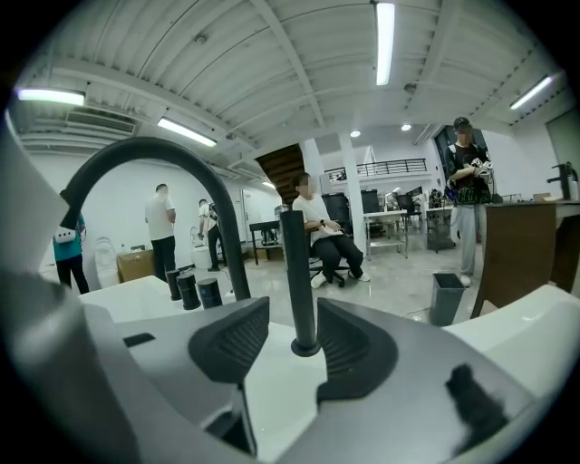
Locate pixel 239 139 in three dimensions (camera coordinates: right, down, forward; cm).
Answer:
(-113.3, -197.6, 249.3)

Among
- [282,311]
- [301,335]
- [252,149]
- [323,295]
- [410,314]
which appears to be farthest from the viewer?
[252,149]

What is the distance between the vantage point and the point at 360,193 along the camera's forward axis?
2.347 m

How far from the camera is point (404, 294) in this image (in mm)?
1054

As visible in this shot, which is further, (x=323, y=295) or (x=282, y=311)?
(x=323, y=295)

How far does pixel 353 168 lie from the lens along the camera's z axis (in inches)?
93.20

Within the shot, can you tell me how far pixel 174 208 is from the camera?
166.4cm

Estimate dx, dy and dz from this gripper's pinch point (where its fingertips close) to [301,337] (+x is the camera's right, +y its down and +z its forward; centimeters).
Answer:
(1.8, 8.9, 5.0)

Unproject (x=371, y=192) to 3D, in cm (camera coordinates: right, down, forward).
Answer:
(169.3, -84.3, 266.9)

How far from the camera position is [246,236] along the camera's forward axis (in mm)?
5083

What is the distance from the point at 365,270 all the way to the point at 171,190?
440.2cm

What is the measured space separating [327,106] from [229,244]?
3.147m

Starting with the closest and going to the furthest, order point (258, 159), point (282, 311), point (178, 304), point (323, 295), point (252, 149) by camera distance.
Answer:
point (178, 304) → point (282, 311) → point (323, 295) → point (252, 149) → point (258, 159)

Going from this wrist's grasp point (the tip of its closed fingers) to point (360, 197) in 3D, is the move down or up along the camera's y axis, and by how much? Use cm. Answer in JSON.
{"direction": "up", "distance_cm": 69.2}

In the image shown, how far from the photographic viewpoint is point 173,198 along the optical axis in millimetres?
2702

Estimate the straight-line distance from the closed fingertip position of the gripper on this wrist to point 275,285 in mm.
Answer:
1785

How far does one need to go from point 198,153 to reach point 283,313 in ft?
13.565

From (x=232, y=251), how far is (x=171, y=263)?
90.09 inches

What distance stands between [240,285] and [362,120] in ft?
11.513

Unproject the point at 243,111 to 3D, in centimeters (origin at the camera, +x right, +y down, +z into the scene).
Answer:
(-91.5, -223.4, 196.7)

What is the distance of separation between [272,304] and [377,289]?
44.11 inches

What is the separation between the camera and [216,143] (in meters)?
2.302

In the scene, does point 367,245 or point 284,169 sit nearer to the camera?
point 367,245

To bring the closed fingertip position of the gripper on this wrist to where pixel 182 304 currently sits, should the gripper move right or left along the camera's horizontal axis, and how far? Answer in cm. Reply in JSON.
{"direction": "left", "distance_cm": 30.3}

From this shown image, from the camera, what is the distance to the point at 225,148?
3021 mm

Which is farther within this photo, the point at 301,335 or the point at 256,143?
the point at 256,143

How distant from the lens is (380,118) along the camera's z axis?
2.070 metres
